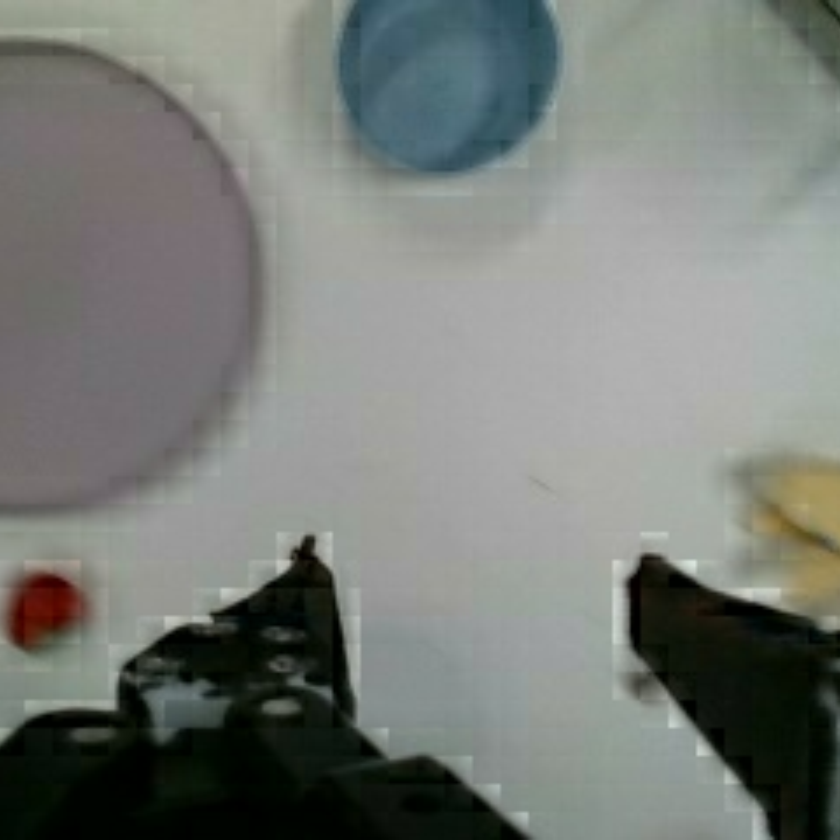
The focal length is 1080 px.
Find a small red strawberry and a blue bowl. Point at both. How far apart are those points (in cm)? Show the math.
Small red strawberry: pixel (43, 610), depth ≈ 53.5 cm
Blue bowl: pixel (449, 82), depth ≈ 53.7 cm
Offset in the image plane ≈ 33.1 cm
Depth offset = 53.7 - 53.5 = 0.2 cm
Distance = sqrt(offset in the image plane^2 + depth offset^2) = sqrt(33.1^2 + 0.2^2) = 33.1 cm
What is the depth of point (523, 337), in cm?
54.3
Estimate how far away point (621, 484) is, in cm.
54.0
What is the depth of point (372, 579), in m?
0.54
